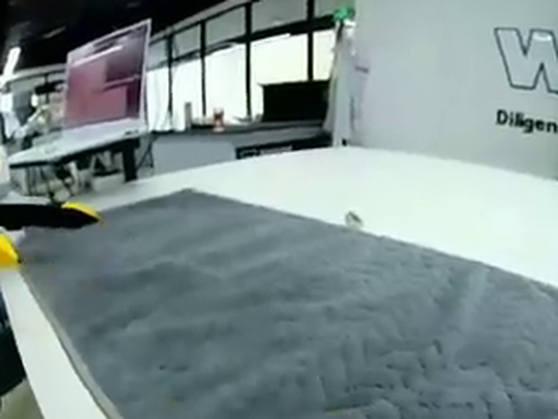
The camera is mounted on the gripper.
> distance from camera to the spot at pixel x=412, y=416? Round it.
About 16 centimetres.
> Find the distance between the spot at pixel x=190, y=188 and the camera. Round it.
About 77 centimetres.
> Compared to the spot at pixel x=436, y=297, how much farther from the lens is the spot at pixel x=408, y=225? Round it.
About 20 centimetres.
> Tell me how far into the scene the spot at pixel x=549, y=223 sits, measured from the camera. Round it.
About 50 centimetres.
